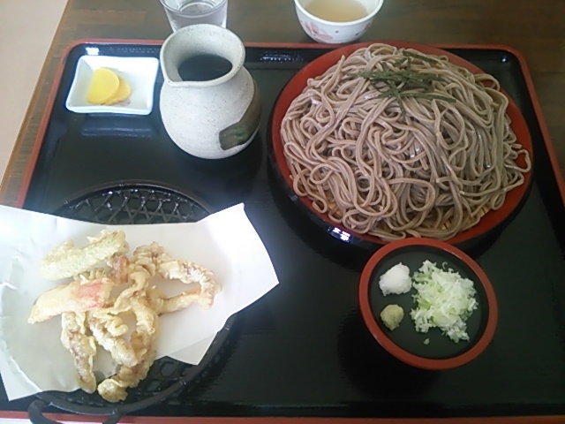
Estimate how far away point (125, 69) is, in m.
0.474
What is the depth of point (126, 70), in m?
0.474
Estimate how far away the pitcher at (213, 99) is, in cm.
42.4
